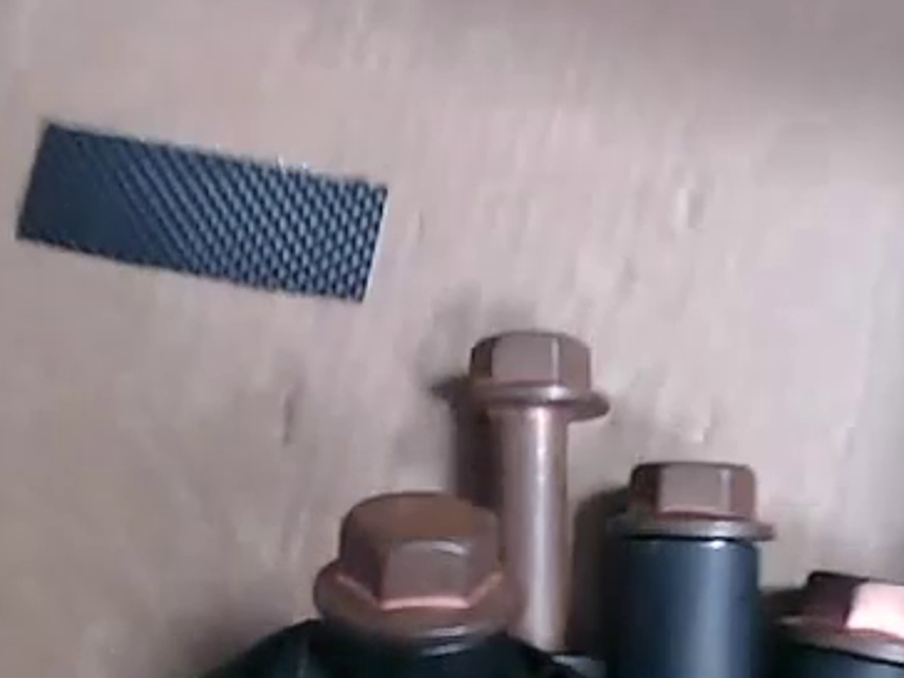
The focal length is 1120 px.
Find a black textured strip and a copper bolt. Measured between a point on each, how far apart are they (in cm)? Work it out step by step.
Black textured strip: pixel (187, 209), depth ≈ 15.8 cm
Copper bolt: pixel (535, 393), depth ≈ 14.1 cm
Offset in the image plane ≈ 5.5 cm
Depth offset = 15.8 - 14.1 = 1.7 cm
Straight-line distance = √(offset in the image plane² + depth offset²) = √(5.5² + 1.7²) = 5.8 cm
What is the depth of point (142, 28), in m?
0.16
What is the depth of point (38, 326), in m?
0.16
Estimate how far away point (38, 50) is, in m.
0.16
